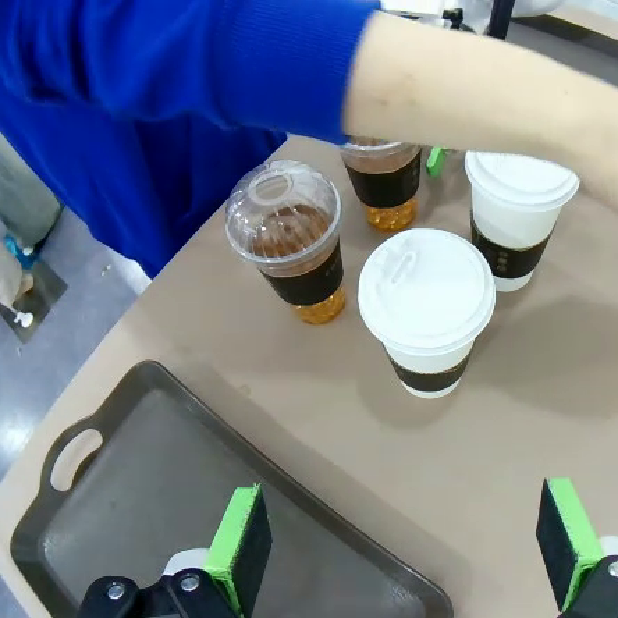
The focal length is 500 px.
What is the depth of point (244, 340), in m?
0.506
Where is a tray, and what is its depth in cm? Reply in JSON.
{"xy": [148, 497], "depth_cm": 44.9}
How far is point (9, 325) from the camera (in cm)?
159.7
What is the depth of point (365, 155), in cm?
40.7
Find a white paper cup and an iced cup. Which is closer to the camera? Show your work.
White paper cup: pixel (426, 297), depth ≈ 31.6 cm
Iced cup: pixel (284, 209), depth ≈ 35.0 cm
Compare the depths: 31.6 < 35.0
Closer: white paper cup
